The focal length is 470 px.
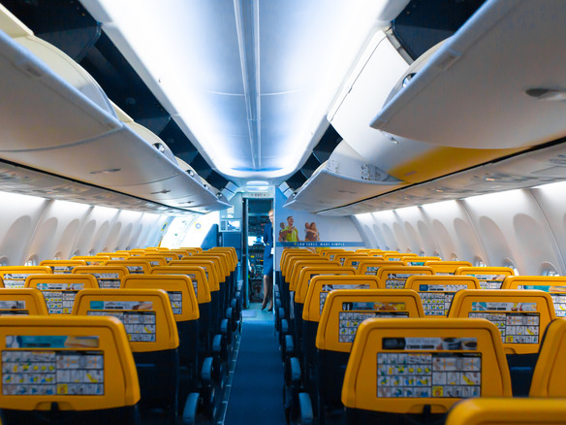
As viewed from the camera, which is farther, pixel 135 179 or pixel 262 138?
pixel 262 138

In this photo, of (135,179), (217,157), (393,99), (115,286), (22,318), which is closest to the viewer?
(22,318)

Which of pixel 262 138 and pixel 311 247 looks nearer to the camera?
pixel 262 138

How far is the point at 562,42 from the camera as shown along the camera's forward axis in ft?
5.31

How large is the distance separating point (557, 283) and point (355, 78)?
2880 millimetres

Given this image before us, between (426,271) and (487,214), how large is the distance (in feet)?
12.6

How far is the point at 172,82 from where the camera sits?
6.15 meters

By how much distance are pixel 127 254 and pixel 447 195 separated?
6.00 meters

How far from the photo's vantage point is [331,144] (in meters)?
9.87

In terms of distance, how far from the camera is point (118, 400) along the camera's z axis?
1839 millimetres

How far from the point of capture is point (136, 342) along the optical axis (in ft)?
9.14

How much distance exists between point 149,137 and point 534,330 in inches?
213

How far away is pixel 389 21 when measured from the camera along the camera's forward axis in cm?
412

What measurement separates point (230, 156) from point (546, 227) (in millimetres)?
8209

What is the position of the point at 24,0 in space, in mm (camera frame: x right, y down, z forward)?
(-2269, -1861, 4025)

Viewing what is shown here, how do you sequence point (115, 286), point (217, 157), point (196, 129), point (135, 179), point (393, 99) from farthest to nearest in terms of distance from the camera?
point (217, 157), point (196, 129), point (135, 179), point (115, 286), point (393, 99)

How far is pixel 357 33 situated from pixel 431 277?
238 centimetres

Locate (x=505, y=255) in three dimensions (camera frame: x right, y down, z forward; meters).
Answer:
(3.84, 0.75, 8.31)

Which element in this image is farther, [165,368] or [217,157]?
[217,157]

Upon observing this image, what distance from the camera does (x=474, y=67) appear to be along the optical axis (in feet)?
6.50

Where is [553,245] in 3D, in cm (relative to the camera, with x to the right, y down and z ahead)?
(369, 46, 659)

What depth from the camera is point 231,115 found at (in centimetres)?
765

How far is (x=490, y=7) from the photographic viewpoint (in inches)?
56.9
